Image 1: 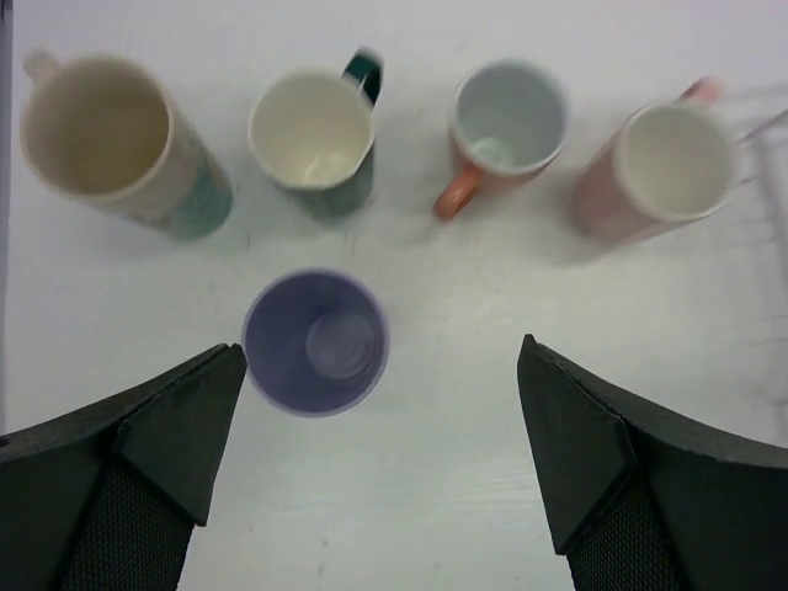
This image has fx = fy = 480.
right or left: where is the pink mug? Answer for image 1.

Right

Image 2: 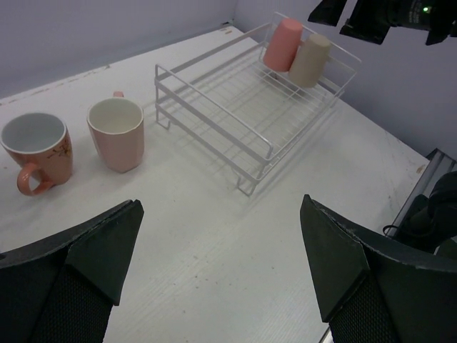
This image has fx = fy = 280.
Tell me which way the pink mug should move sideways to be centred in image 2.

Right

